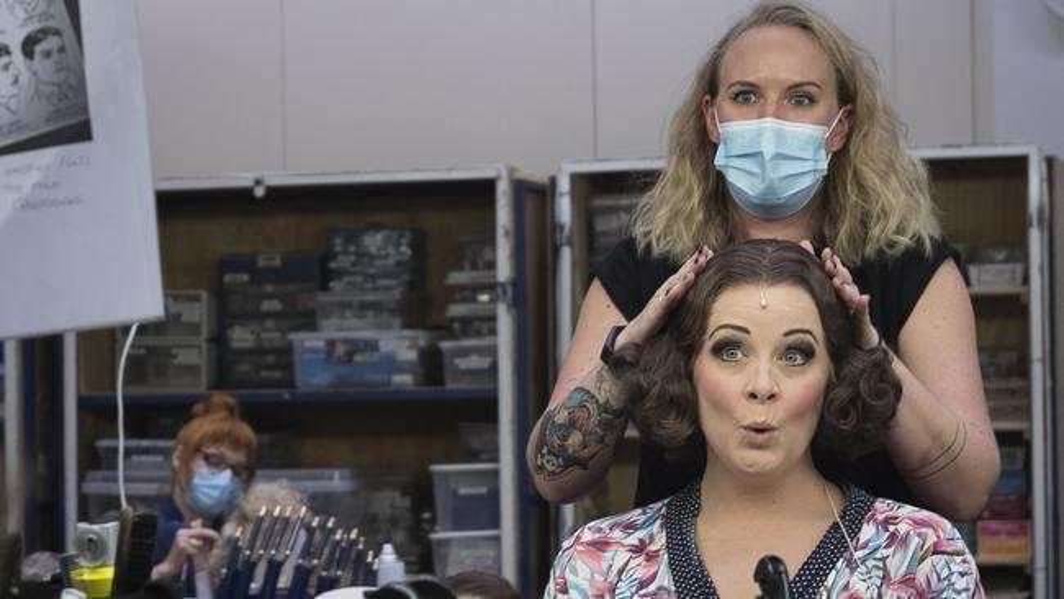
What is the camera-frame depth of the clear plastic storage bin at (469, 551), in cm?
500.0
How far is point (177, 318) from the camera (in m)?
5.332
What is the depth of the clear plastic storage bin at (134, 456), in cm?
519.5
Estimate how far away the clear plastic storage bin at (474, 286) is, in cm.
517.6
